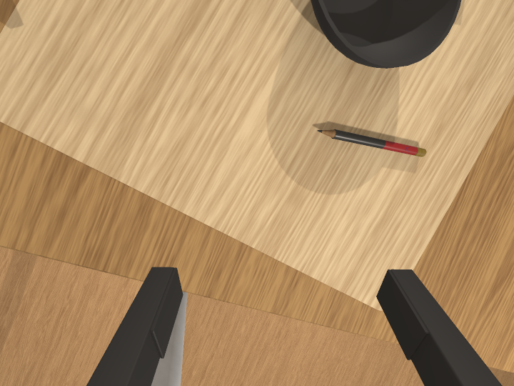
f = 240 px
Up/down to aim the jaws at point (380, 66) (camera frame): up
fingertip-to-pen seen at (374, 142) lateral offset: 9.7cm to the right
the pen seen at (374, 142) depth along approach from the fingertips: 14.8cm
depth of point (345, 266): 23.3cm
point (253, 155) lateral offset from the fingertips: 1.2cm to the left
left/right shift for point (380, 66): 8.1cm to the right
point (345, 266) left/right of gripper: right
